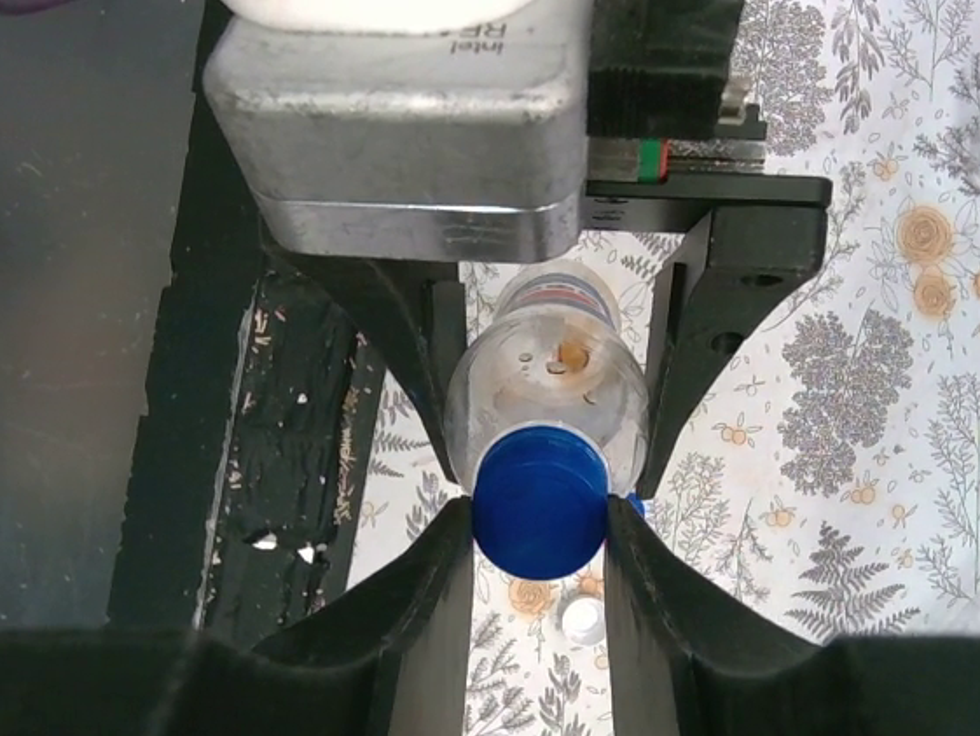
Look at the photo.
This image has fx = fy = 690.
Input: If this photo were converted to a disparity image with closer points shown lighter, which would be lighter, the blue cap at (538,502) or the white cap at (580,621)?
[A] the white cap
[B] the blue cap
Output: [B]
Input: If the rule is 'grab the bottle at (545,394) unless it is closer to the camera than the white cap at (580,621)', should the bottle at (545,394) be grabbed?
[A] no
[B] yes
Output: [A]
